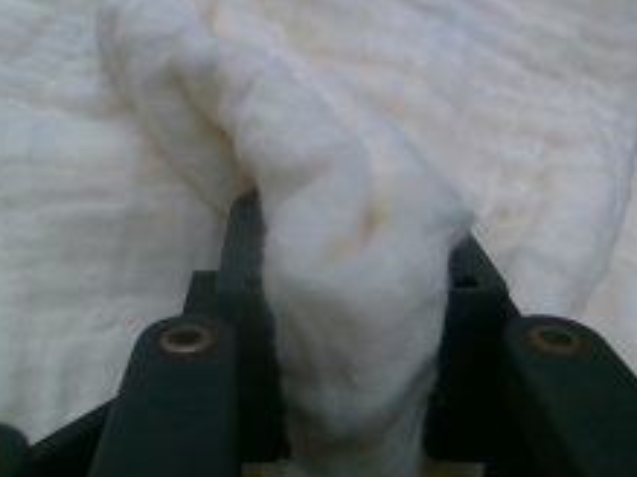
As the crow flies, point (x=545, y=263) to the cloth located at (x=344, y=274) is 4.0 cm.
From the viewpoint of this photo, the cloth located at (x=344, y=274) is 7.6 cm away.
As the crow flies, point (x=280, y=123) to point (x=414, y=443) is 4.5 cm.
From where the picture was taken, point (x=414, y=443) is about 8.2 cm away.
The estimated depth of point (x=545, y=263) from the camera is 10.1 cm.
The distance of point (x=53, y=178) from point (x=161, y=190) is about 1.5 cm.
